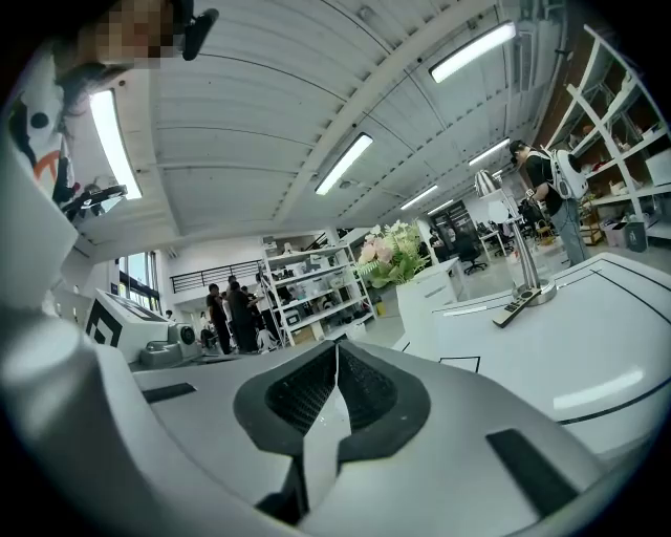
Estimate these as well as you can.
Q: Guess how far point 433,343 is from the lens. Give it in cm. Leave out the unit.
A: 30.1
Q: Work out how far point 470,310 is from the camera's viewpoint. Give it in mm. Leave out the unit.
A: 458
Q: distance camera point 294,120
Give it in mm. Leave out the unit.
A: 1384
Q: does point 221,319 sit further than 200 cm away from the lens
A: yes
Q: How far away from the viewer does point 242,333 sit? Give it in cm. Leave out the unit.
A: 269.0
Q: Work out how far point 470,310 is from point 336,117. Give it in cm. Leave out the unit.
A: 224.5
